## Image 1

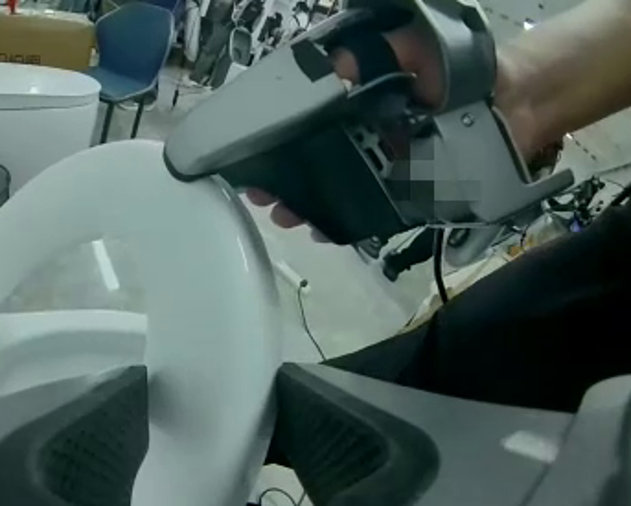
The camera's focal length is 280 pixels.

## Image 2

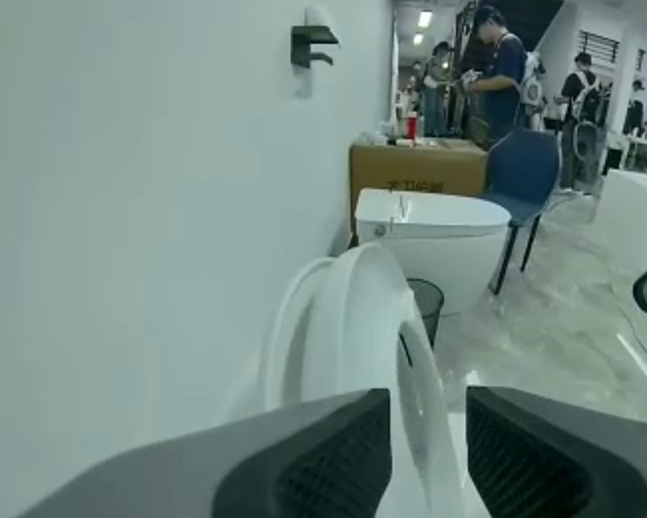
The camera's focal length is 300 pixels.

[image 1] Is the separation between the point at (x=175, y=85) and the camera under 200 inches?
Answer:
Yes
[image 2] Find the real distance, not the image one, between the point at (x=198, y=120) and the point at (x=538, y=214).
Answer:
57.9 inches
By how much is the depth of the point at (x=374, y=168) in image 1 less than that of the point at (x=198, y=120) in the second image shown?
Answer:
11.6 inches
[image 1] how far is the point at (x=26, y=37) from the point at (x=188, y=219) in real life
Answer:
62.8 inches
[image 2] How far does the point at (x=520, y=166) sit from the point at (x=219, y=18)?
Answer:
60.6 inches
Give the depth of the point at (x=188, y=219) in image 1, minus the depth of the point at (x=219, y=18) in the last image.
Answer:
-12.9 inches
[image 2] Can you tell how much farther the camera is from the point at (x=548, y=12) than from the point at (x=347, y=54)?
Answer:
53.4 inches
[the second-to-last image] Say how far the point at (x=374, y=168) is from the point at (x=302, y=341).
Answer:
41.6 inches
